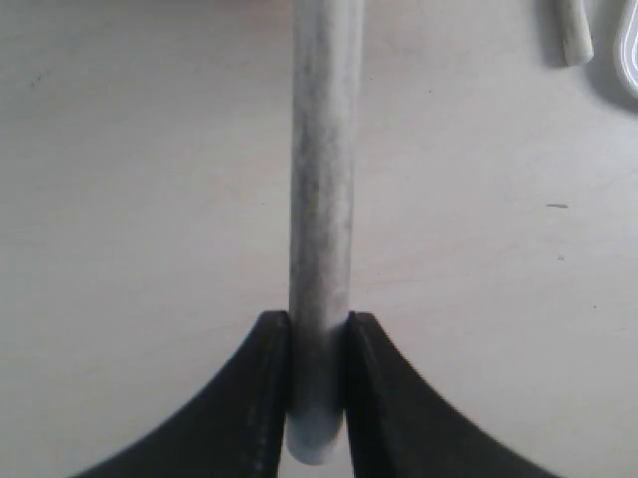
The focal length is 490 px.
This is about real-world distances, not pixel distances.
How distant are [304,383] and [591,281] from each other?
0.876 ft

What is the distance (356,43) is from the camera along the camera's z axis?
98 millimetres

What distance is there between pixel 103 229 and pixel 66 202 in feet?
0.08

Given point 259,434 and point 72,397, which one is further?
point 72,397

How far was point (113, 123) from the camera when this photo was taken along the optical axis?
0.877 feet

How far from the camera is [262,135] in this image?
27.9 cm

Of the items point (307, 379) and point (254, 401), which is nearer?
point (254, 401)

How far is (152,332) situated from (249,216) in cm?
8.3

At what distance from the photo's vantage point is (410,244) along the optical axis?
293mm

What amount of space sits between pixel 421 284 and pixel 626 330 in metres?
0.14

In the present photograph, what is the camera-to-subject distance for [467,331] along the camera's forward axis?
29.9 centimetres

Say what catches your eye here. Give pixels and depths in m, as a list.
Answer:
- drumstick (325, 150): 0.100 m

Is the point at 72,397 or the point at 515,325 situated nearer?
the point at 72,397

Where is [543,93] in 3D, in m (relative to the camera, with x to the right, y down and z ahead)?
(0.138, -0.076, 0.302)

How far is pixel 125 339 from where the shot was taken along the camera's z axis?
271mm

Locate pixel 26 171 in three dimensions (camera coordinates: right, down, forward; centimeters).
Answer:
(-15.3, -2.4, 26.2)

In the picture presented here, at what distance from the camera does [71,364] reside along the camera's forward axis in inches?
10.53

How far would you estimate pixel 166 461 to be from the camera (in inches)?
2.36
